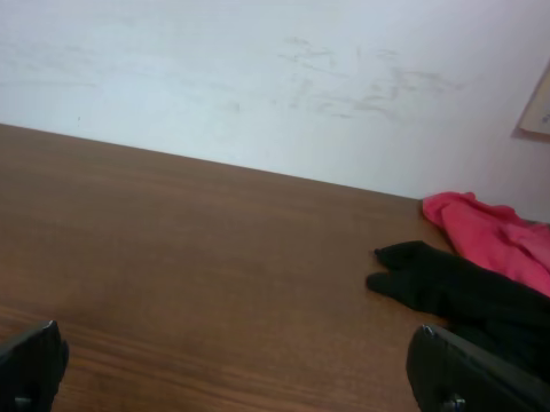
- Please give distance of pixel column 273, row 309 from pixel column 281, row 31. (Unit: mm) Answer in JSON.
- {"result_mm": 392}
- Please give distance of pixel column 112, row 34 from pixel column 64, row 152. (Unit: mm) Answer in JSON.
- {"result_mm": 197}
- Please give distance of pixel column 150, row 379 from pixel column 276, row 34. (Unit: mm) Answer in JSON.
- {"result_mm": 472}
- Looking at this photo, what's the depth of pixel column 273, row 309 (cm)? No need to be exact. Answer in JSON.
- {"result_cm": 35}
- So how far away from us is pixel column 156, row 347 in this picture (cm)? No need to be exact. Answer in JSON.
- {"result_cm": 29}
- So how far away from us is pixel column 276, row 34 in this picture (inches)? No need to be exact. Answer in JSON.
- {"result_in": 21}
